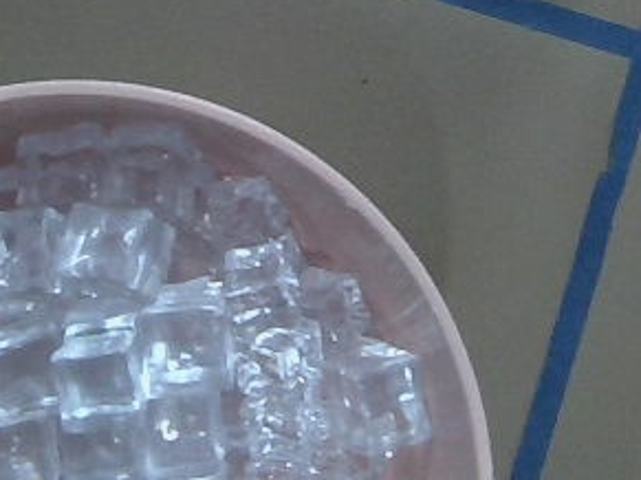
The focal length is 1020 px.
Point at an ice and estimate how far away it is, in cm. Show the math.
Pixel: (115, 252)
Endpoints: (57, 246), (171, 259)
Apparent span = sqrt((171 - 57)^2 + (259 - 246)^2) = 115 px
True span: about 3.1 cm
Distance = focal length * true span / apparent span = 1020 * 3.1 / 115 = 27.5 cm
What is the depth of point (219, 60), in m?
0.34
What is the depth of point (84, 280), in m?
0.28
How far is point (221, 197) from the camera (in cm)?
29.0
